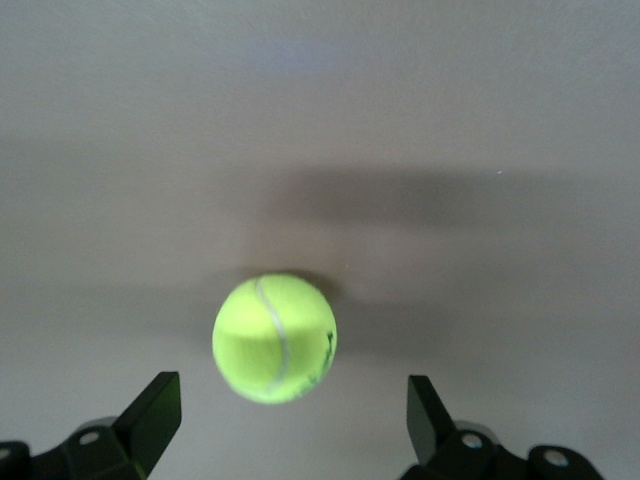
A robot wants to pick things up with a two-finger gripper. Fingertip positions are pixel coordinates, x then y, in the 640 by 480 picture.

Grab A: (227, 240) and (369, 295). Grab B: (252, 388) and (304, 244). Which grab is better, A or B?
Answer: B

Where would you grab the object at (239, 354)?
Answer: [[196, 311], [355, 332]]

